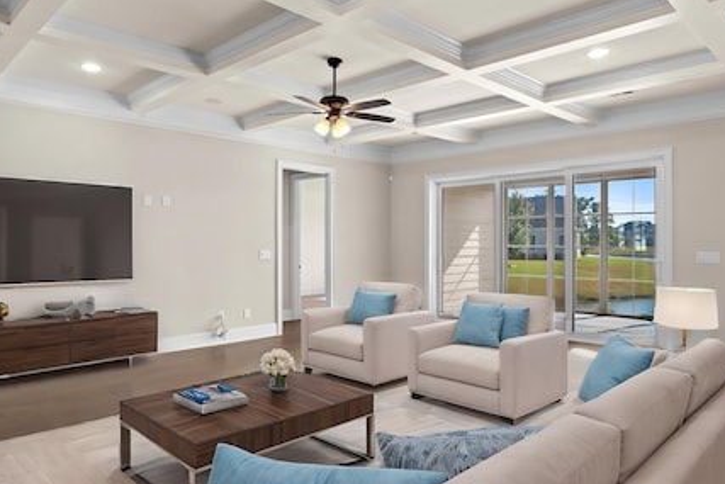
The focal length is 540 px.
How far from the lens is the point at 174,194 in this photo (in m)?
6.10

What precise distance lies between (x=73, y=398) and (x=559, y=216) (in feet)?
18.2

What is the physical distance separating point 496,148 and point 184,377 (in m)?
4.83

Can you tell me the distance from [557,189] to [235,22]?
456cm

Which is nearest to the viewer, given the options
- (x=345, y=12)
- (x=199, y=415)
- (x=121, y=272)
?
(x=199, y=415)

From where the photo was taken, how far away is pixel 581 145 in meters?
6.42

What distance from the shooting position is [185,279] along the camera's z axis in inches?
243

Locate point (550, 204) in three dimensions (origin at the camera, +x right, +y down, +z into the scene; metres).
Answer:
(2.38, -0.47, 6.84)

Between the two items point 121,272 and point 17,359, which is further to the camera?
point 121,272

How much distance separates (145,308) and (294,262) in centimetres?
323

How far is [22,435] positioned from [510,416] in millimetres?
3089

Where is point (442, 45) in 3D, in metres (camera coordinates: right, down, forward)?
(0.59, -1.46, 4.05)

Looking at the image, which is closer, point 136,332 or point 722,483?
point 722,483

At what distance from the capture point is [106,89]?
17.9ft

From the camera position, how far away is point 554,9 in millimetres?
3584

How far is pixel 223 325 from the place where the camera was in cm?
645

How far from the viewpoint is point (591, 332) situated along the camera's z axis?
21.0 ft

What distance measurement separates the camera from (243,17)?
12.2 feet

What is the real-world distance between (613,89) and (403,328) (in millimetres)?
2877

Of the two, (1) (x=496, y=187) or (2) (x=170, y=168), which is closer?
(2) (x=170, y=168)

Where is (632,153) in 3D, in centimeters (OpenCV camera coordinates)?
(299, -98, 601)

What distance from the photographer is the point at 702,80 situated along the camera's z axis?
5038 millimetres

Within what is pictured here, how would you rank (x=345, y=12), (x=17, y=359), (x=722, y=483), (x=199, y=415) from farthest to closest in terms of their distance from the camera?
1. (x=17, y=359)
2. (x=345, y=12)
3. (x=199, y=415)
4. (x=722, y=483)
